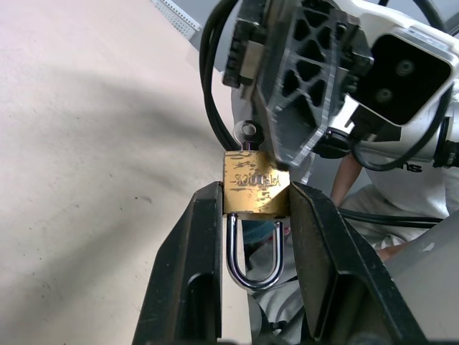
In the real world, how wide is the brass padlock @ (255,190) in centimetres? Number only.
2.2
